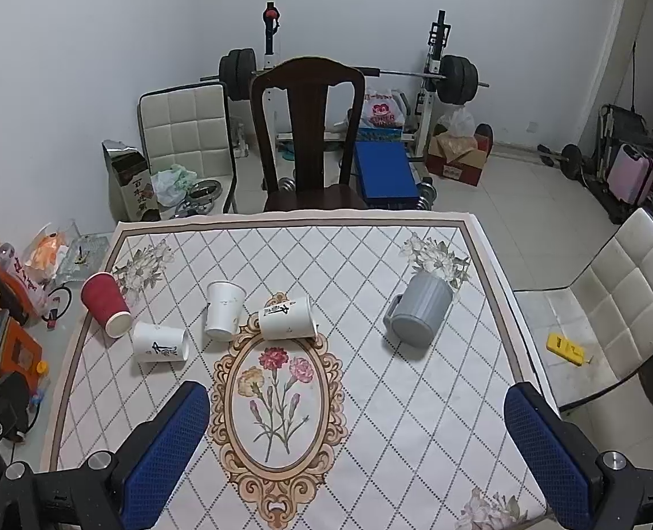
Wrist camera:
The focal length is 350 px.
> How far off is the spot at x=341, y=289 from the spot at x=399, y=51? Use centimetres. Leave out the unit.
197.7
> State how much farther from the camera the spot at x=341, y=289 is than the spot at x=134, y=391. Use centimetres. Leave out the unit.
15.1
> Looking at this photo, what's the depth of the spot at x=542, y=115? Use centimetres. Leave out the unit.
228.7
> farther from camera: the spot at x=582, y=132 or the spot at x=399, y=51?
spot at x=582, y=132
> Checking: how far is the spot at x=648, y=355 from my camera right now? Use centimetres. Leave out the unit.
66.9
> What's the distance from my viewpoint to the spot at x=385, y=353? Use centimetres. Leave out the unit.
57.7
